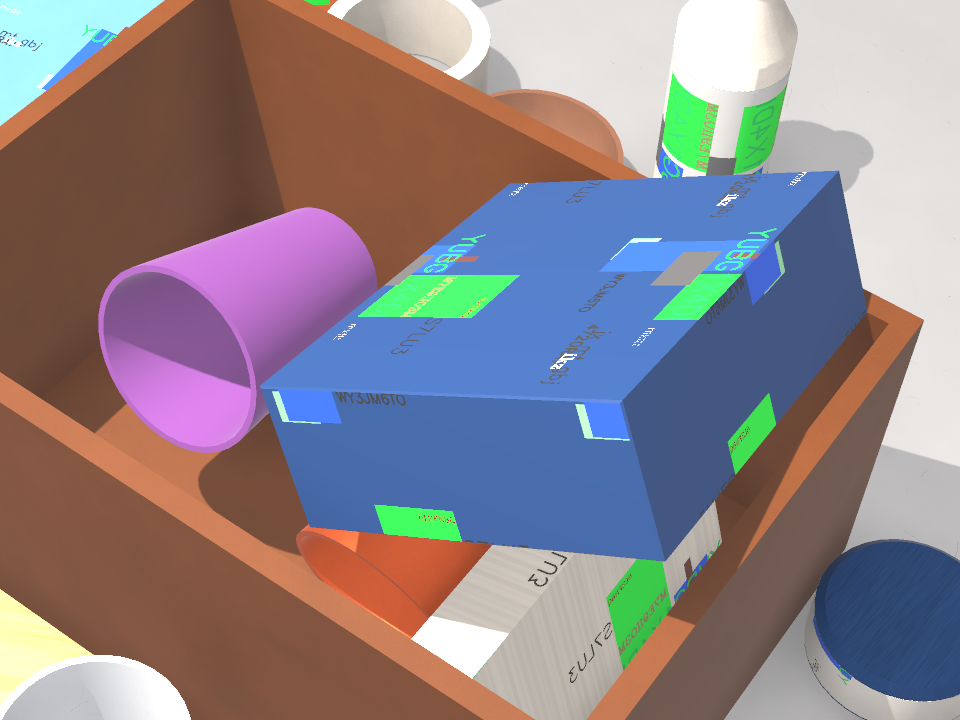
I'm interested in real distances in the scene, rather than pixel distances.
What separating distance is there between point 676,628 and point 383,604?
210 millimetres

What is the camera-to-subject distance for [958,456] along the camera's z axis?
944mm

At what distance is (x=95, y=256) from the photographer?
918mm

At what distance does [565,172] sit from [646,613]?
202mm

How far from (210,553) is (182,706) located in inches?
2.46

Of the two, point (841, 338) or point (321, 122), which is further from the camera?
point (321, 122)

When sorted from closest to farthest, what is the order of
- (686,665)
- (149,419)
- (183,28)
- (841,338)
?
(686,665) → (841,338) → (149,419) → (183,28)

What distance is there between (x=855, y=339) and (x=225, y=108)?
0.35 m

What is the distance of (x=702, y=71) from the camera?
0.96m

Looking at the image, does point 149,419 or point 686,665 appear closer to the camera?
point 686,665

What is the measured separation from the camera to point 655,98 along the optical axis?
1.10m

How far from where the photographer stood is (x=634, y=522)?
64.0cm

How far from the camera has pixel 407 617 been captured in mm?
846

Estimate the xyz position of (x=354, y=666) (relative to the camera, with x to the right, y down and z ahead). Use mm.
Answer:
(-46, 112, 684)

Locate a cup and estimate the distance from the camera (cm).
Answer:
(263, 305), 79.4 cm

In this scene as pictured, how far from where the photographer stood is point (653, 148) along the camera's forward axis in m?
1.08

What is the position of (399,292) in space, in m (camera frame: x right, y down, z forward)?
(-0.033, -0.027, 0.758)

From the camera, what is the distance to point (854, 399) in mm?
745
